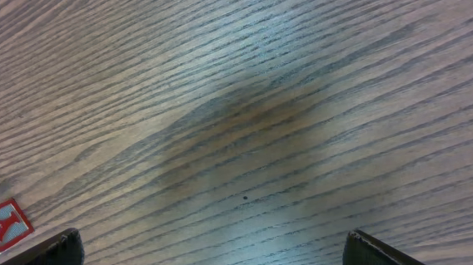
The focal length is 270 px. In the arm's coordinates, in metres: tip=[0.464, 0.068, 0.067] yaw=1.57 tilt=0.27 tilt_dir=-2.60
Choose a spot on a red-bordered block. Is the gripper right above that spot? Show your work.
Red-bordered block: pixel (6, 226)
Going straight down, the gripper lands at: (228, 178)
Offset right in the picture: about -0.150 m
Offset up in the picture: about -0.038 m
Picture right, in the arm's axes = (cos(yaw), sin(yaw)) = (cos(1.57), sin(1.57)) = (0.001, 1.000)
Picture up, in the arm's axes = (-sin(yaw), cos(yaw)) = (-1.000, 0.001)
Move = offset right * picture right + offset up * picture up = -0.150 * (0.001, 1.000) + (-0.038) * (-1.000, 0.001) = (0.038, -0.150) m
New position = tip + move = (0.464, 0.068) + (0.038, -0.150) = (0.502, -0.082) m
Length of the move = sqrt(0.038^2 + (-0.150)^2) = 0.155 m
Lined up (within 0.02 m)? 0.155 >= 0.02, so no
